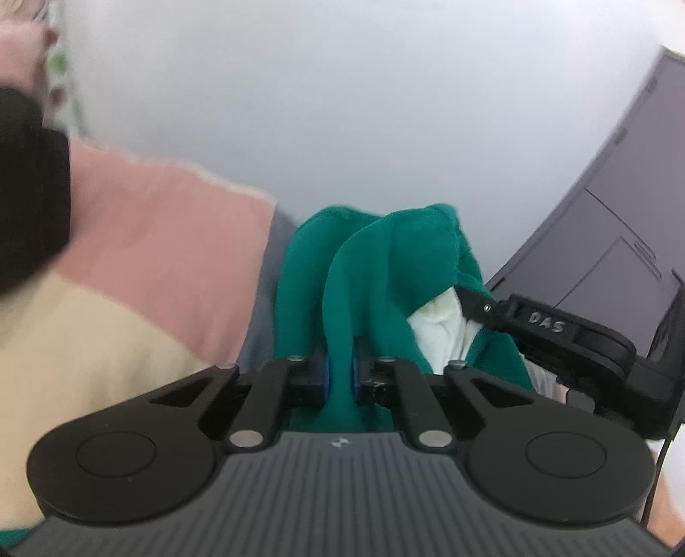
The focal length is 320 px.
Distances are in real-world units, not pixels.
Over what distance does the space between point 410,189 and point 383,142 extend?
0.868 ft

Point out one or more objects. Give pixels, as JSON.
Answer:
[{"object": "green garment", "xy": [377, 274]}]

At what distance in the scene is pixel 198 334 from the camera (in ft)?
0.474

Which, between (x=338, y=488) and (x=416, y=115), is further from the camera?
(x=416, y=115)

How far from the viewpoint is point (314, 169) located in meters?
1.314

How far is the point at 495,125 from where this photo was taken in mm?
1210

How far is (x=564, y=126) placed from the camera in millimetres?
1196

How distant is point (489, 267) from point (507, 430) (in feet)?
6.274

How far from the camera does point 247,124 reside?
1.147 m

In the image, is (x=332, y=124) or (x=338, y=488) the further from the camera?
(x=332, y=124)

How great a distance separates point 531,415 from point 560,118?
1693mm

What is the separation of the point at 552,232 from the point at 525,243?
0.634 feet

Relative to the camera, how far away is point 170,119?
1.067 m

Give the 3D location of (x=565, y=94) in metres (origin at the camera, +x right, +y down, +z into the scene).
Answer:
(1.068, -0.845, 1.084)

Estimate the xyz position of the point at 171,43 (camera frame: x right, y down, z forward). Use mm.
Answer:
(-647, -858, 858)

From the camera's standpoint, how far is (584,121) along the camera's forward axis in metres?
1.169

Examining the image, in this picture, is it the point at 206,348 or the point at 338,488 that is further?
the point at 206,348

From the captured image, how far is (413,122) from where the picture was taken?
1204 millimetres
